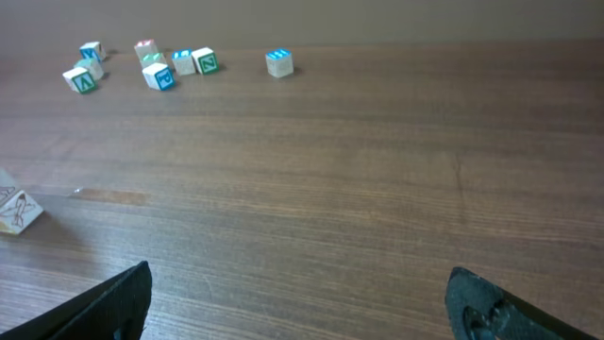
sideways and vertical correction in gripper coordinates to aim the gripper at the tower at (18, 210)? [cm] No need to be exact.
Go 25 centimeters to the left and 8 centimeters down.
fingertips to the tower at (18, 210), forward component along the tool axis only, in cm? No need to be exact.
Looks like 16 centimeters.
